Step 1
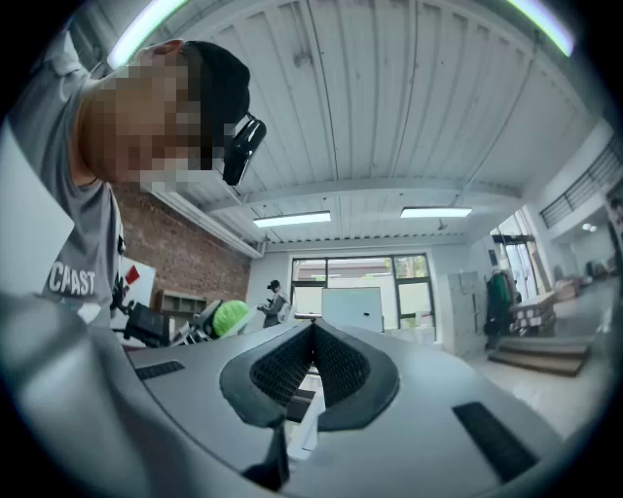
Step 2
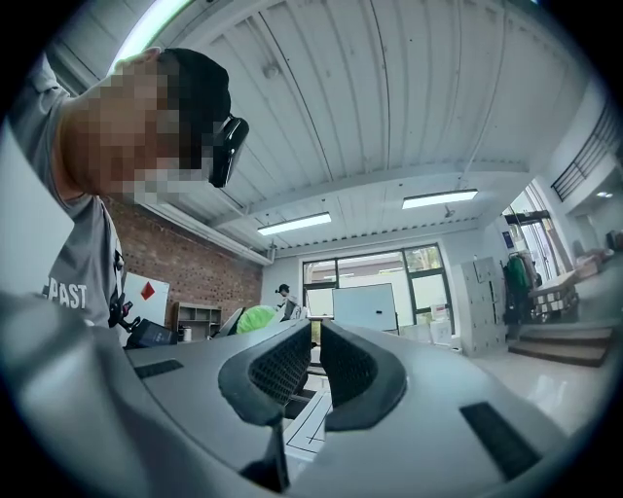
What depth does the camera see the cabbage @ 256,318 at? 0.27 meters
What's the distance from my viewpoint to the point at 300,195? 1.98 meters
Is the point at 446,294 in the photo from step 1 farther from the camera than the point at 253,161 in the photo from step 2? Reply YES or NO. YES
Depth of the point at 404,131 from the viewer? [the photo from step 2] 1.17 meters
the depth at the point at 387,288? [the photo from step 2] 2.14 meters
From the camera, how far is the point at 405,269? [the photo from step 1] 2.64 meters
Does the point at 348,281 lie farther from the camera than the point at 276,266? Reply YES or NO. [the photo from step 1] NO
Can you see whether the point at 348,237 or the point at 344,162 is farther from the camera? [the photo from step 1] the point at 348,237
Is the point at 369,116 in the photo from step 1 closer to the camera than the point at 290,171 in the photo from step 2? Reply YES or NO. YES
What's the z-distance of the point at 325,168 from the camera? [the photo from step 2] 1.68 meters
